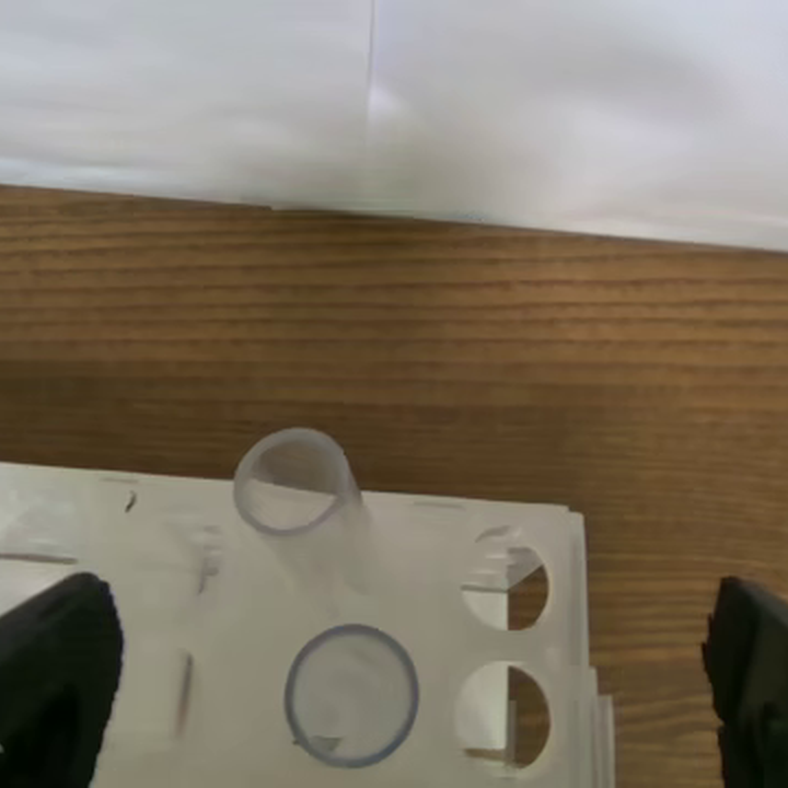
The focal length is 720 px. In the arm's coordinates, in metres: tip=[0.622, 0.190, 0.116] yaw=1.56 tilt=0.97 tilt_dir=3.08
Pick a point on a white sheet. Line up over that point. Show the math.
White sheet: pixel (701, 110)
Going straight down, the gripper lands at: (397, 656)
Error right in the picture ≈ 0.095 m
Error up in the picture ≈ 0.177 m
Picture right, in the arm's axes = (cos(yaw), sin(yaw)) = (cos(1.56), sin(1.56)) = (0.011, 1.000)
Picture up, in the arm's axes = (-sin(yaw), cos(yaw)) = (-1.000, 0.011)
Move = error right × picture right + error up × picture up = 0.095 × (0.011, 1.000) + 0.177 × (-1.000, 0.011) = (-0.176, 0.097) m
New position = tip + move = (0.622, 0.190) + (-0.176, 0.097) = (0.446, 0.287) m
Distance to move = √((-0.176)² + 0.097²) = 0.201 m
Lined up before moving (within 0.02 m)? 0.201 ≥ 0.02, so no
